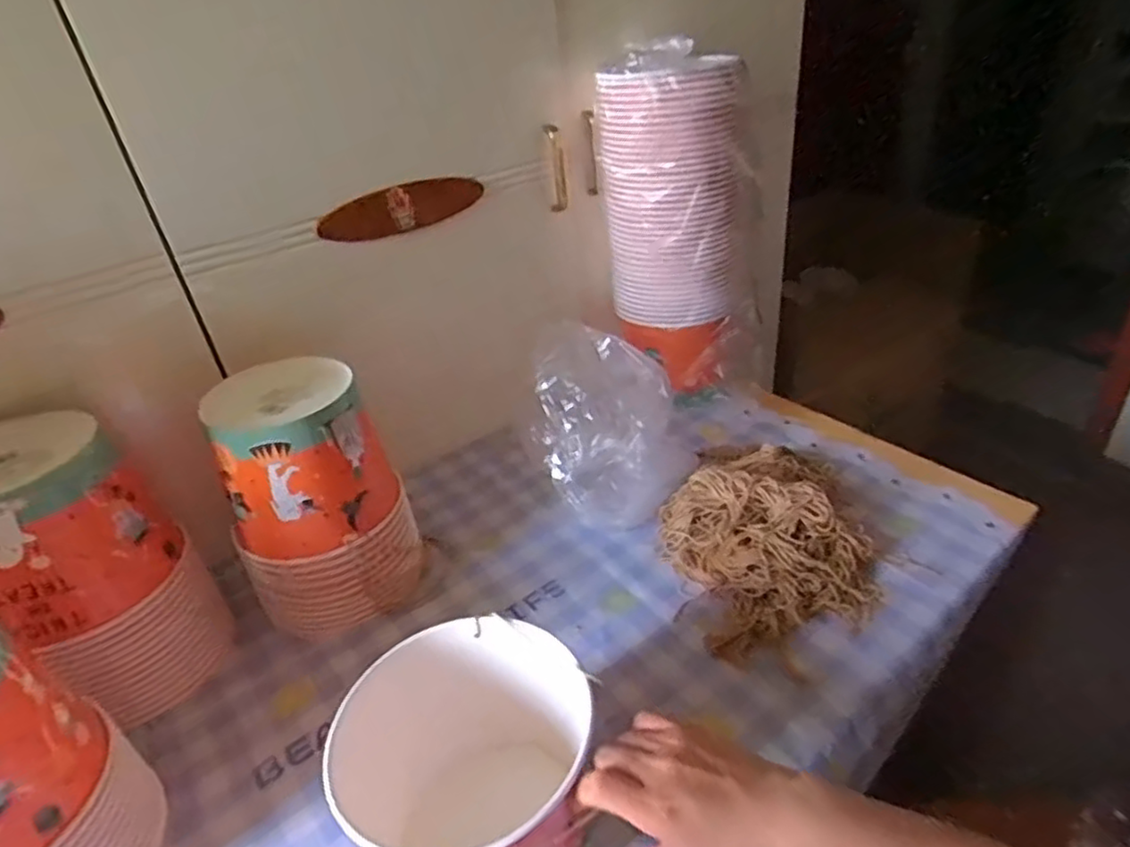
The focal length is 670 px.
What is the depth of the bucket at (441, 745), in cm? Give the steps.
Opposite edges: (327, 735), (591, 733)
Actual span ≈ 18.0 cm
Apparent span = √((591 - 327)² + (735 - 733)²) = 264 px
Depth = focal length · actual span / apparent span = 670 · 18.0 / 264 = 45.7 cm
